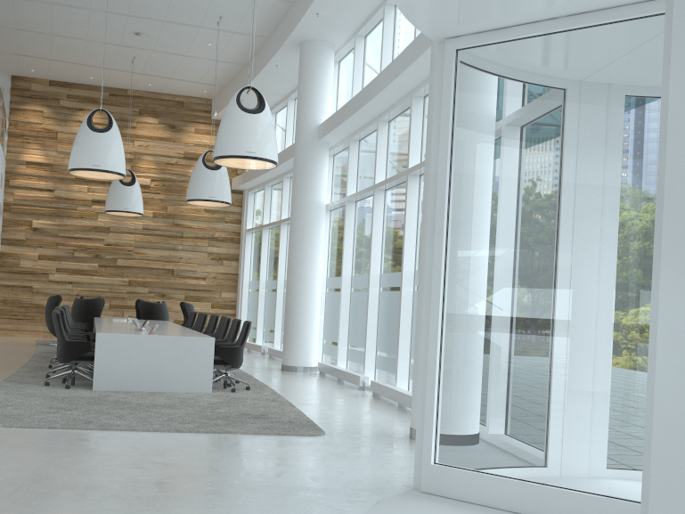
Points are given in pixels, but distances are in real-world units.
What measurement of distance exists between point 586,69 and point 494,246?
1.22 metres

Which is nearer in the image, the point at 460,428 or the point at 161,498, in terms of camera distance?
the point at 161,498

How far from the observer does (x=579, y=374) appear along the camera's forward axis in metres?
4.80

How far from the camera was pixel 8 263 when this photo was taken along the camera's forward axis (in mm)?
20092

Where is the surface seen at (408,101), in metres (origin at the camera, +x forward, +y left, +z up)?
(11.41, -0.94, 2.21)

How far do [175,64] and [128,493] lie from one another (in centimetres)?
1532

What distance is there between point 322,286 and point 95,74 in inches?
349

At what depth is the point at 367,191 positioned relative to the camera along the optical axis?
12.9 m

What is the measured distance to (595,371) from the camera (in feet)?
15.6

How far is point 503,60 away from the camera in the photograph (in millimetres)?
5303

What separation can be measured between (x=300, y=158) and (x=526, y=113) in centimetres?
979

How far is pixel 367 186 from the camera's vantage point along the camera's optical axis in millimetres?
13496

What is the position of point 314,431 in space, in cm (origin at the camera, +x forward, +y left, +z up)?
(762, 27, -170)

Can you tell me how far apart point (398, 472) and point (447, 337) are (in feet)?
4.23

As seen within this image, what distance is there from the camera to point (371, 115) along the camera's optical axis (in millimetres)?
12616

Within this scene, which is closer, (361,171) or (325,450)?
(325,450)

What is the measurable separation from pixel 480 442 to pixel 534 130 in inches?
80.6

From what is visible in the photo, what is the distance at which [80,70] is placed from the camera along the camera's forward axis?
1960 centimetres

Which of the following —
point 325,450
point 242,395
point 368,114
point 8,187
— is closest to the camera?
point 325,450

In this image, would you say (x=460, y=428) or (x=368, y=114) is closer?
(x=460, y=428)

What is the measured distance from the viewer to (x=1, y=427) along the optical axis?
22.5 feet

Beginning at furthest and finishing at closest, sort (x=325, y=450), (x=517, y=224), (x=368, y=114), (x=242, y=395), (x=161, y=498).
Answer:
(x=368, y=114), (x=242, y=395), (x=325, y=450), (x=517, y=224), (x=161, y=498)

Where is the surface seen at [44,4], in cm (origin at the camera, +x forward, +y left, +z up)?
(1521, 571, 483)
